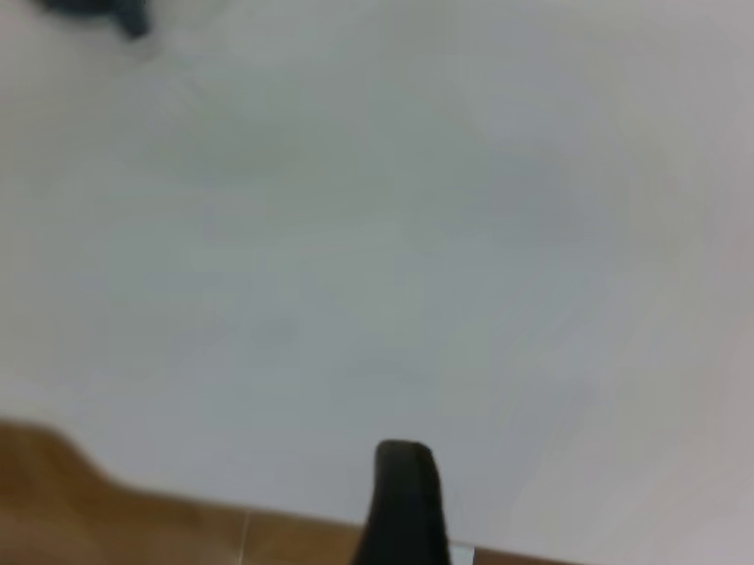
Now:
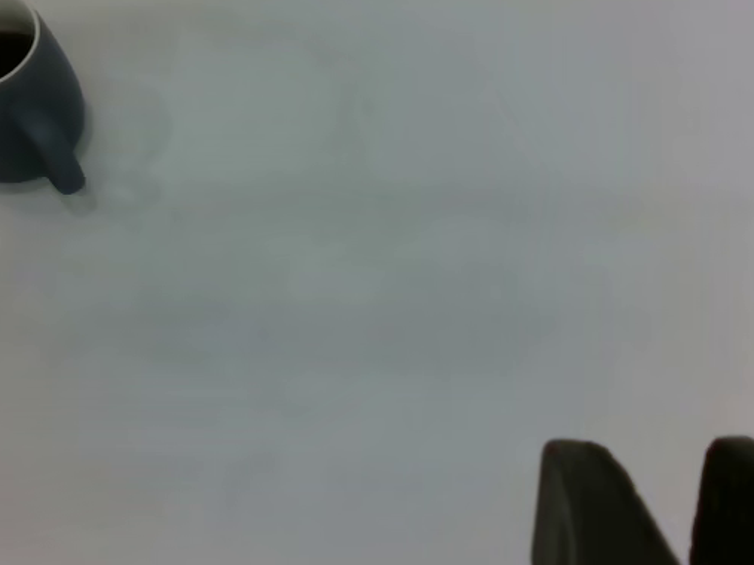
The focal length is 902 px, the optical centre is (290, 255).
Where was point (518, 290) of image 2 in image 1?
[560, 200]
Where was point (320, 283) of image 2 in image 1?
[367, 164]
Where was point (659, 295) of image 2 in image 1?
[698, 225]
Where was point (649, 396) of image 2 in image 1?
[664, 321]
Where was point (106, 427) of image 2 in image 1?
[145, 271]
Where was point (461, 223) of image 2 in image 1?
[517, 124]
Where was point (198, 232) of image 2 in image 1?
[255, 95]
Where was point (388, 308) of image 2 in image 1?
[430, 199]
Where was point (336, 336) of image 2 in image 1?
[374, 219]
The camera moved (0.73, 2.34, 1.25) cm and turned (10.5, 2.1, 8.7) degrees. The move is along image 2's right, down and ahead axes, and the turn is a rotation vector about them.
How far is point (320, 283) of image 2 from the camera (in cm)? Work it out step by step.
Same point in image 1: (367, 164)
Lens distortion: small
With the camera's turn undone = (367, 164) rotated by (-10.5, -2.1, -8.7) degrees = (332, 321)
Shift in y = 321 − 283 = 38 px
Pixels from centre = 321 − 255 = 66 px
Depth = (focal length × move down − pixels from centre × move ahead) / shift = (902 × 2.34 − 66 × 1.25) / 38 = (2110.68 − 82.5) / 38 = 2028.18 / 38 = 53.4 cm
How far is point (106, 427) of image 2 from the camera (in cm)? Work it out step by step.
Same point in image 1: (145, 271)
Lens distortion: small
With the camera's turn undone = (145, 271) rotated by (-10.5, -2.1, -8.7) degrees = (124, 464)
Shift in y = 464 − 427 = 37 px
Pixels from centre = 464 − 255 = 209 px
Depth = (focal length × move down − pixels from centre × move ahead) / shift = (902 × 2.34 − 209 × 1.25) / 37 = (2110.68 − 261.25) / 37 = 1849.43 / 37 = 50.0 cm
